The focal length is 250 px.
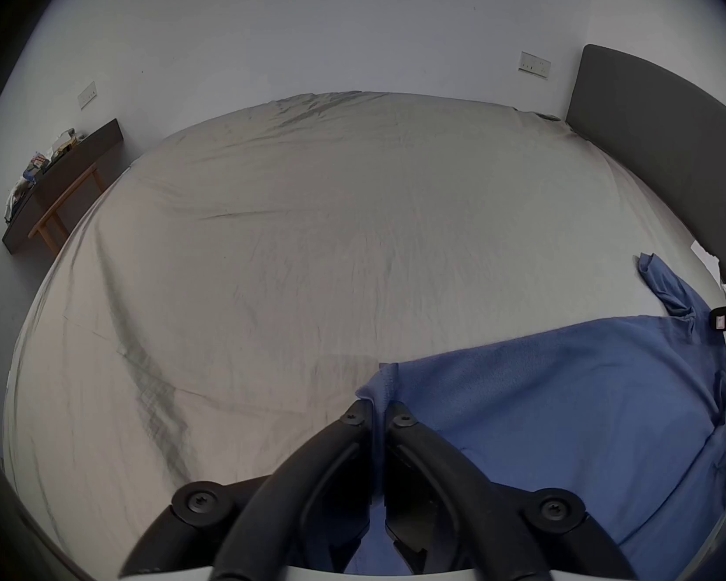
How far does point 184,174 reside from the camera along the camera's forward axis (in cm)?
41.6

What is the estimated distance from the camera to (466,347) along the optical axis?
17.1 cm

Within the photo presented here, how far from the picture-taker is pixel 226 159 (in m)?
0.428

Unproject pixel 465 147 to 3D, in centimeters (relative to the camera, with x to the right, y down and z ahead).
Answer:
(19.6, -28.4, 41.0)

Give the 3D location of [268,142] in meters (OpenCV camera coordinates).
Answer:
(-0.210, -0.319, 0.459)

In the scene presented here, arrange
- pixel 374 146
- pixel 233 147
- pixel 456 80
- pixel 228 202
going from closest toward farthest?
1. pixel 228 202
2. pixel 374 146
3. pixel 233 147
4. pixel 456 80

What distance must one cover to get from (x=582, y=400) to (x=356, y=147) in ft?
1.550

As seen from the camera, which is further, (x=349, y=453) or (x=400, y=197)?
(x=400, y=197)

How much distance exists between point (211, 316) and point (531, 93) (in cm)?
142.0

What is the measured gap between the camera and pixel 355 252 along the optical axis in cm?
23.5

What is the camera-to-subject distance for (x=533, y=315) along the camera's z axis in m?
0.183

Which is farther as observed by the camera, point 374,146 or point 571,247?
point 374,146

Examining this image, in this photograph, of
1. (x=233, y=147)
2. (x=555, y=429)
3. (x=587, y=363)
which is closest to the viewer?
(x=555, y=429)

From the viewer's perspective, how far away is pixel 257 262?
0.233m

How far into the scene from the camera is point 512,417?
133 mm

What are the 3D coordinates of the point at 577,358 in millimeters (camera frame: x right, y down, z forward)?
(177, 58, 150)

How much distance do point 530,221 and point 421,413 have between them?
277 mm

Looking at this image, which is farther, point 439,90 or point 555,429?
point 439,90

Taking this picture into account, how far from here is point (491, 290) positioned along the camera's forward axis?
20.1 cm

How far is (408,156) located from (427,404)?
0.375 m

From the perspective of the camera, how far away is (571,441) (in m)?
0.111

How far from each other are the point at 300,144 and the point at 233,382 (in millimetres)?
443

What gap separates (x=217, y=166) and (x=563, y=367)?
0.609 m
